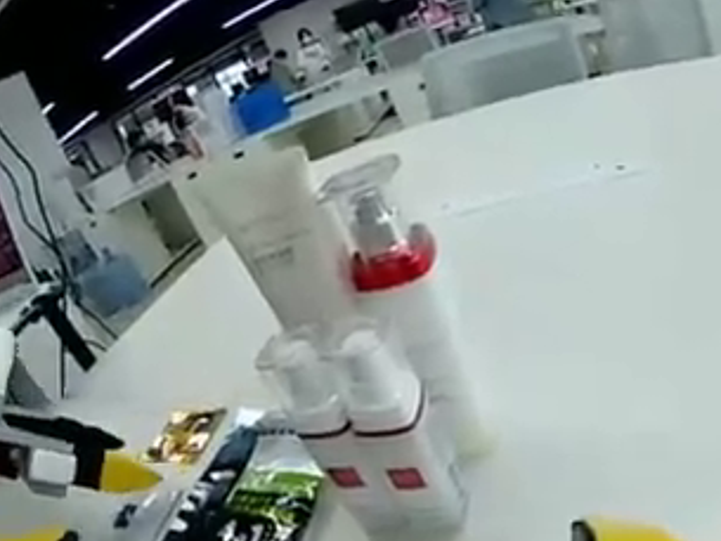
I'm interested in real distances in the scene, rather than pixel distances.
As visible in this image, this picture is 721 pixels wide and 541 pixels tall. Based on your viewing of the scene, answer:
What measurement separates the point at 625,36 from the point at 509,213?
1.595m

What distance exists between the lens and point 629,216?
411 mm

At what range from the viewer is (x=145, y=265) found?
3.475 meters

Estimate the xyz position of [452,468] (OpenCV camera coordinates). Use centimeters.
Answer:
(4.5, 9.3, 21.9)

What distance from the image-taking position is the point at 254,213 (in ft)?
0.756

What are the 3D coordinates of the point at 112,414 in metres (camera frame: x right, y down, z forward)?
(-0.269, 0.154, 0.476)

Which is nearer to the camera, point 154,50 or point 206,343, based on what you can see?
point 206,343

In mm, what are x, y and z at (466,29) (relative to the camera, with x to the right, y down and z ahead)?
(945, -2103, 3904)

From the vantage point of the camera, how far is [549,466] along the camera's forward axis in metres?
0.231

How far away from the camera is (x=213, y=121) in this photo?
112.29 inches

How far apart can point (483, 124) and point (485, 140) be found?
0.128 meters

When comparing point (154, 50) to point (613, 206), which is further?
point (154, 50)

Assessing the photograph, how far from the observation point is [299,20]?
5080 mm

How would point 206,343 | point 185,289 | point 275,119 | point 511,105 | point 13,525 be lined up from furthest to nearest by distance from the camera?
1. point 275,119
2. point 511,105
3. point 185,289
4. point 206,343
5. point 13,525

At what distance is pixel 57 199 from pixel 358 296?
397.7 cm

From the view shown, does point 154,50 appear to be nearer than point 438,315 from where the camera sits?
No

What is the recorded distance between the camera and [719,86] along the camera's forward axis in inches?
24.83

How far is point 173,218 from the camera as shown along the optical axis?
3.694 meters

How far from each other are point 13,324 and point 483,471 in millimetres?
598

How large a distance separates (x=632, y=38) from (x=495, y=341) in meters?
1.784

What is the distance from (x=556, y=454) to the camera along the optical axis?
0.773ft

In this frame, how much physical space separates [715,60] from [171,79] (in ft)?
17.598

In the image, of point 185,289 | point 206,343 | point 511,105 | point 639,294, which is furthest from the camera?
point 511,105
